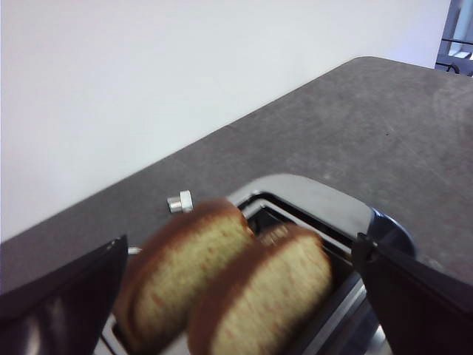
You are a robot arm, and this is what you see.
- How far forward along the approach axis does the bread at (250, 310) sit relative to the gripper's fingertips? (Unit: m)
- The bread at (250, 310): 0.030 m.
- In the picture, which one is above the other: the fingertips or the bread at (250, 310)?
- The fingertips appear above the bread at (250, 310) in the picture.
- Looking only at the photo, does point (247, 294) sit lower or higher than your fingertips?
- Point (247, 294) is lower in the photo.
